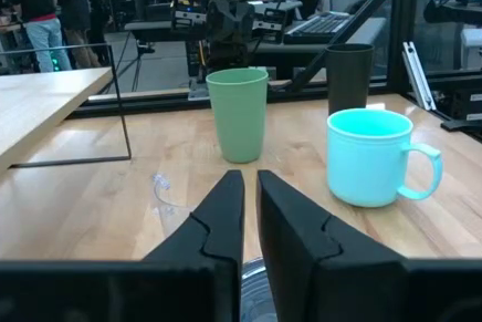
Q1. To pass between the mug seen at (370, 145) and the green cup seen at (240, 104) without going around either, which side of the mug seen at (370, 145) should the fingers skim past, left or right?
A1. left

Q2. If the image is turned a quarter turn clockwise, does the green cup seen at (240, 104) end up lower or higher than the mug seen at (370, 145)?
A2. higher

